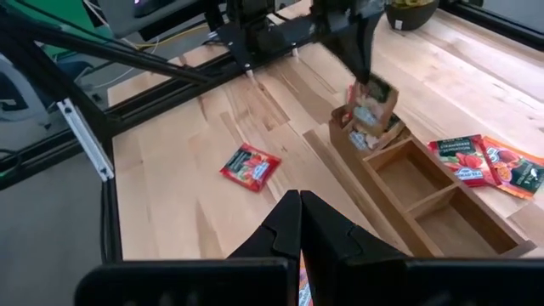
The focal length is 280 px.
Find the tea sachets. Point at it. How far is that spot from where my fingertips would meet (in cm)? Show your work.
Where the fingertips would meet: at (303, 200), depth ≈ 10.9 cm
Tea sachets: at (252, 166), depth ≈ 43.1 cm
Forward = object depth - fingertip depth = 43.1 - 10.9 = 32.2 cm
Right of the fingertips ≈ -5.0 cm
Down from the fingertips ≈ 0.1 cm
Distance = √(forward² + right² + down²) = √(32.2² + (-5.0)² + 0.1²) = 32.6 cm
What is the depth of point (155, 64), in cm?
50.4
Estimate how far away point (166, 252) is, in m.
0.378
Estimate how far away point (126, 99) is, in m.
0.600
